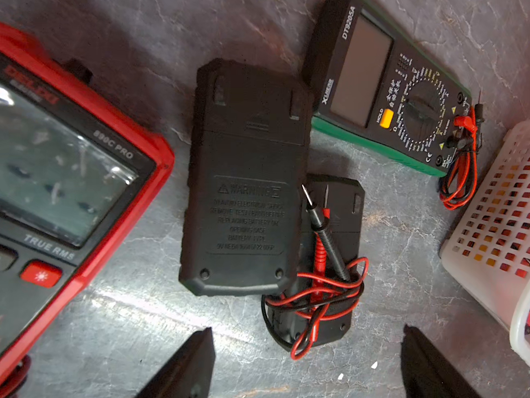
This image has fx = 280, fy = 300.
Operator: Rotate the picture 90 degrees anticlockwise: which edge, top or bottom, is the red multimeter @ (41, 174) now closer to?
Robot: bottom
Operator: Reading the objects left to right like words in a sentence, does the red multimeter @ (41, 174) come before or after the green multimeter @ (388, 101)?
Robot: before
